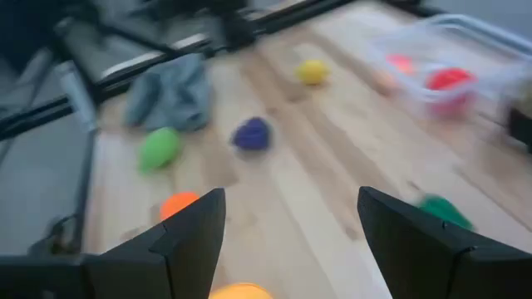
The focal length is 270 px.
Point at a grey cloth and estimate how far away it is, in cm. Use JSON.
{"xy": [169, 94], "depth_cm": 47.6}
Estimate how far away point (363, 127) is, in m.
0.41
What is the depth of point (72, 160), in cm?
50.5
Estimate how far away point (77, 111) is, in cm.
62.8
